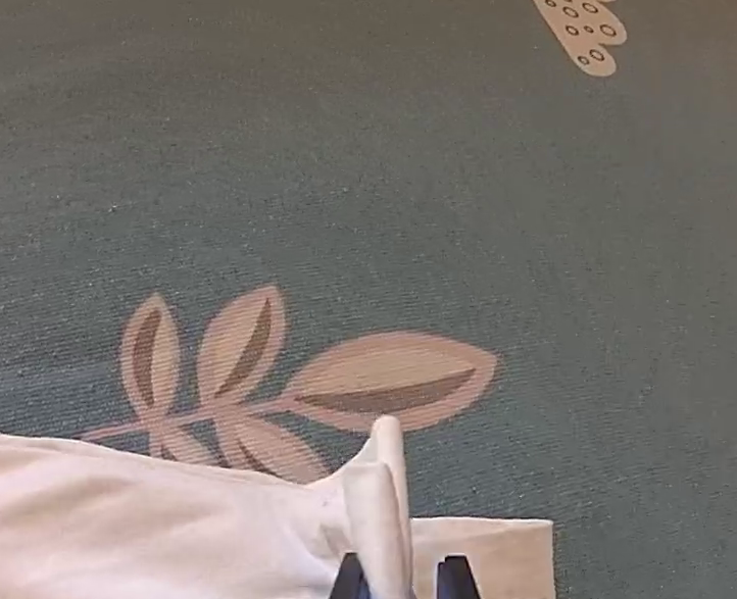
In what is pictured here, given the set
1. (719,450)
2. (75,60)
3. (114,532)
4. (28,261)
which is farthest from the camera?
(75,60)

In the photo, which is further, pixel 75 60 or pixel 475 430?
pixel 75 60

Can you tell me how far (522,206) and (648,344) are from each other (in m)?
0.070

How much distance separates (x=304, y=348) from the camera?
0.230m

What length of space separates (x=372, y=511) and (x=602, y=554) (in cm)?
10.3

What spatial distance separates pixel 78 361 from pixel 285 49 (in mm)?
160

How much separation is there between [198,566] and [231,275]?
10.0 centimetres

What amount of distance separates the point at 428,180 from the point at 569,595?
15.4 centimetres

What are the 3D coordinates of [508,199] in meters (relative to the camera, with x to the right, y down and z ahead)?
(0.053, -0.038, 0.284)

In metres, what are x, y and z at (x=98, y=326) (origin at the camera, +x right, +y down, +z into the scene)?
(-0.081, 0.007, 0.220)

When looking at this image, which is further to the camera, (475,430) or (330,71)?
(330,71)

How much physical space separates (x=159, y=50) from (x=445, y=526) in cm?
21.3

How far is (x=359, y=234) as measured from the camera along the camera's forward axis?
0.847ft

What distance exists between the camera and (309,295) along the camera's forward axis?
241 millimetres

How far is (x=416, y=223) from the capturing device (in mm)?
267

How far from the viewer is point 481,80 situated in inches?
12.59

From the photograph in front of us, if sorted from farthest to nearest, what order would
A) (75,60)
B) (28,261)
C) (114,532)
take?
(75,60) > (28,261) > (114,532)

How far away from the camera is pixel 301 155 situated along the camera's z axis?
273mm

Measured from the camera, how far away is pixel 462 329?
24.7cm

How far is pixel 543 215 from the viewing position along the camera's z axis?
0.933 ft

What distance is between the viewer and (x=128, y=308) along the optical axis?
0.225 metres

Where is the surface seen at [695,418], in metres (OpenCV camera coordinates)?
(0.117, 0.041, 0.252)

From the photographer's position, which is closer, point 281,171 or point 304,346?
point 304,346
